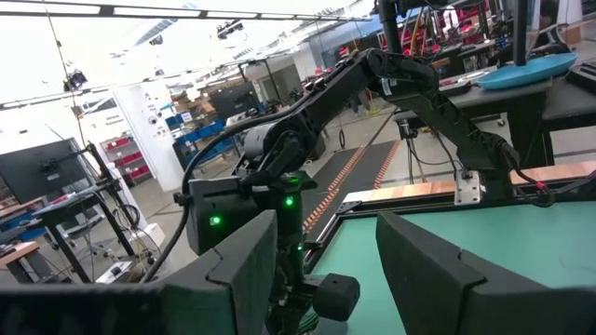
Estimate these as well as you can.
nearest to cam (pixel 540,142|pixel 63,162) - pixel 540,142
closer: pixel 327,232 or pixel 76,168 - pixel 327,232
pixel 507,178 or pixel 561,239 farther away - pixel 507,178
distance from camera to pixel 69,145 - 2.718 metres
